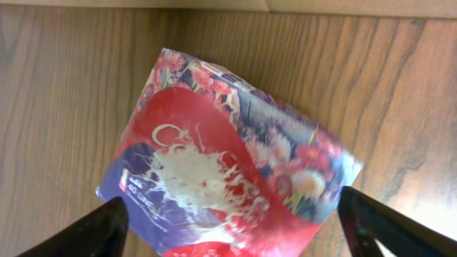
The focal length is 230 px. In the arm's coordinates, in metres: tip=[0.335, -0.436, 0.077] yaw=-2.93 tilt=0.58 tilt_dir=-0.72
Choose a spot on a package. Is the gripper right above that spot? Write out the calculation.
Package: pixel (229, 173)
Going straight down, the gripper lands at: (245, 195)
Offset right in the image ~ -0.008 m
Offset up in the image ~ 0.011 m
Image right, in the arm's axes = (cos(yaw), sin(yaw)) = (cos(-2.93), sin(-2.93)) = (-0.978, -0.210)
Image up, in the arm's axes = (-sin(yaw), cos(yaw)) = (0.210, -0.978)
Move = offset right * image right + offset up * image up = -0.008 * (-0.978, -0.210) + 0.011 * (0.210, -0.978) = (0.010, -0.009) m
Target = tip + move = (0.335, -0.436) + (0.010, -0.009) = (0.345, -0.445) m
Length of the move = sqrt(0.010**2 + (-0.009)**2) = 0.013 m
Lined up (within 0.02 m)? 0.013 < 0.02, so yes
